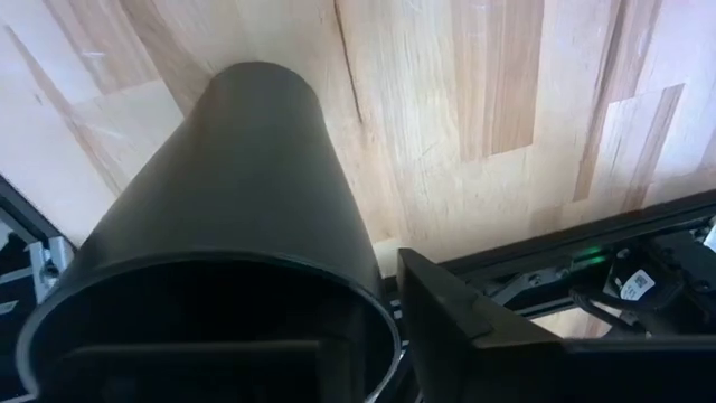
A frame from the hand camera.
Going by depth from the camera, is the spot at pixel (x=663, y=347) the nearer one relative to the spot at pixel (x=514, y=158)?
yes

does the spot at pixel (x=126, y=39) sit further than 9 centimetres away from the lens
yes

Estimate how far from the lens the spot at pixel (x=150, y=96) is. [centimetres] Roughly is fine.
17 centimetres

Find the real distance, not the image one, between the spot at pixel (x=126, y=39) and the spot at pixel (x=130, y=200). [centimetres] Roughly is fine.
11 centimetres

am i right that the spot at pixel (x=130, y=200) is further from camera than the spot at pixel (x=34, y=149)
no

the depth at the spot at pixel (x=558, y=112), in centimetres? Roughly is fine.
20 centimetres

Between the spot at pixel (x=514, y=158) and the spot at pixel (x=150, y=96), how far is it, in centimetres? Roughly is fine.
20 centimetres

